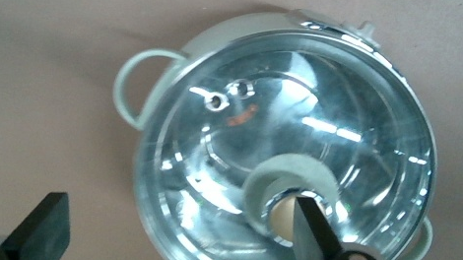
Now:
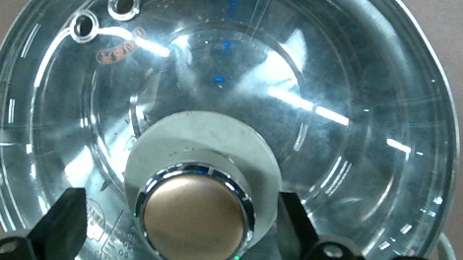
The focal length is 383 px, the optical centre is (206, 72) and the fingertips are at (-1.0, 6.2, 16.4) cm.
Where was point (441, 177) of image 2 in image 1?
[425, 176]
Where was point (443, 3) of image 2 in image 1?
[422, 50]
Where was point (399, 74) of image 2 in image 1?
[394, 109]
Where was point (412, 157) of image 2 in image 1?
[404, 163]
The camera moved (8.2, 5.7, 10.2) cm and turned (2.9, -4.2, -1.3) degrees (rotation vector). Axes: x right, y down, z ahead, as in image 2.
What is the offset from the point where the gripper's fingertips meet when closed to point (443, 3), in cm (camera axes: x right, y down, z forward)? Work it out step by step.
In image 1: (422, 50)
Lens distortion: small
With the camera's turn undone = (422, 50) rotated by (-2.9, 4.2, 1.3) degrees = (461, 74)
Shift in y = 74 - 3 = 71 px
Pixels from centre = 74 - 72 = 2 px
Depth = (focal length * move down - pixels from centre * move ahead) / shift = (383 * 5.7 - 2 * 10.2) / 71 = (2183.1 - 20.4) / 71 = 2162.7 / 71 = 30.5 cm
Right of the camera: about 19.2 cm
Down from the camera: about -5.5 cm
From the fingertips = (right, down, depth) - fingertips = (19.2, -5.5, 30.5) - (-1.0, 6.2, 16.4) = (20.2, -11.7, 14.1) cm
Would the fingertips close on that exact spot? no
